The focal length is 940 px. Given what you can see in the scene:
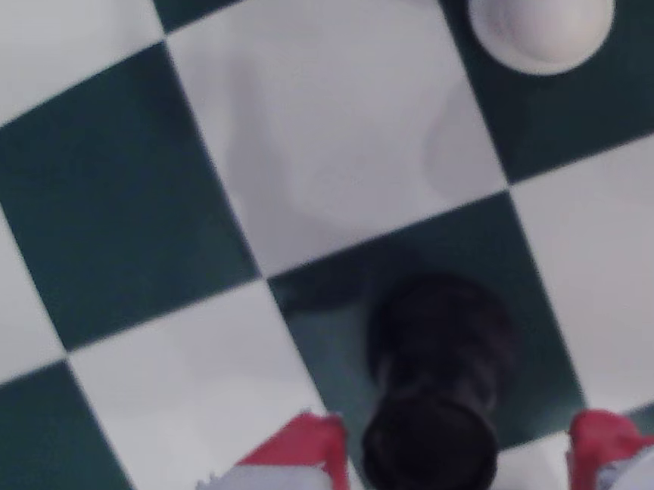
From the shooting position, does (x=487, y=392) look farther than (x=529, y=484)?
No

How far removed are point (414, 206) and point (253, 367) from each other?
0.113ft

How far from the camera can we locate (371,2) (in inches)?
4.77

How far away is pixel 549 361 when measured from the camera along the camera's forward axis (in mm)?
130

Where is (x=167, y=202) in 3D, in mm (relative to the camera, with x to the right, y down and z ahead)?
(-23, -6, 133)

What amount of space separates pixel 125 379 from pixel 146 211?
1.09 inches

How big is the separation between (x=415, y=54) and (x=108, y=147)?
0.047 metres

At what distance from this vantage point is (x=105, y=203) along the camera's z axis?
0.443 ft

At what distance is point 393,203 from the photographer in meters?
0.128

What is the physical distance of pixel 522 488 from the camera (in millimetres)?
136

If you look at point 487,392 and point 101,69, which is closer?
point 487,392

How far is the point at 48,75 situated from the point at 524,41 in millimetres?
74

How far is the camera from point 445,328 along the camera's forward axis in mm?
117

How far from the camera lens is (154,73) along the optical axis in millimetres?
129

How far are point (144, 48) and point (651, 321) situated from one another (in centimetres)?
8.2

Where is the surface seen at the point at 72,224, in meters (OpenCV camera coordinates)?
(-0.040, -0.003, 0.137)

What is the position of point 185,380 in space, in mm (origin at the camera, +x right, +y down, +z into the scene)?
(-22, 21, 140)

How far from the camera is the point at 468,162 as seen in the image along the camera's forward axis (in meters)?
0.125

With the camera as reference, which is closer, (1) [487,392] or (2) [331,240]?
(1) [487,392]

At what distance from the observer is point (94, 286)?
139 mm
